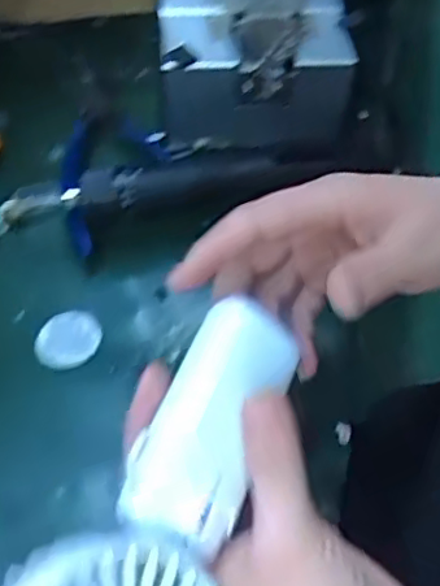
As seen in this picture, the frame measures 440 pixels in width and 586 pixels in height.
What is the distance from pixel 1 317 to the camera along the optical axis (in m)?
0.432

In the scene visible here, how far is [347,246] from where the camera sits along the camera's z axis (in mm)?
332

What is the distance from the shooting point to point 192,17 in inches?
18.05

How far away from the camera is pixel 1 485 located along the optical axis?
38.0 centimetres

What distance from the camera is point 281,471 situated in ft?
0.906

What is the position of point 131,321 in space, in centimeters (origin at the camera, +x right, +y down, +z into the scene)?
(-5.2, 1.6, 43.2)

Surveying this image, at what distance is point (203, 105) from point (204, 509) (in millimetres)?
277

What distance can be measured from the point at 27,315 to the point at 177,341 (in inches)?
3.50

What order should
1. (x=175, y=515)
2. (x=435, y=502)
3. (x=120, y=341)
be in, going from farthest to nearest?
(x=120, y=341)
(x=435, y=502)
(x=175, y=515)

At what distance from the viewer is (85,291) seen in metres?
0.447

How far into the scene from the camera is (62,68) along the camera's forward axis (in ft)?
1.720

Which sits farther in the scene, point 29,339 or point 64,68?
point 64,68

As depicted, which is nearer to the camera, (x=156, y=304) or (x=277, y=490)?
(x=277, y=490)

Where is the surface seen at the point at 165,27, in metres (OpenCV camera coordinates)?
(-0.036, -0.174, 0.462)

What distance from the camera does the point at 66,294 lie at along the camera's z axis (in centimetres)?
44.1

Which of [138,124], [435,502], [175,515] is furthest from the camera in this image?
[138,124]

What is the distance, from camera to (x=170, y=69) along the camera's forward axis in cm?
43.7

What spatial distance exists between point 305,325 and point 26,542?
16.9 centimetres

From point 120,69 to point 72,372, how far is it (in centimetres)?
24.7

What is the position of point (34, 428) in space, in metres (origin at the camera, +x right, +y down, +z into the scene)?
(-0.097, 0.070, 0.395)

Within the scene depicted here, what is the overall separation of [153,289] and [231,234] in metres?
0.152

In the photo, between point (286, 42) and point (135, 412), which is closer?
point (135, 412)

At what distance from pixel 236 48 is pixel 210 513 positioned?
0.282m
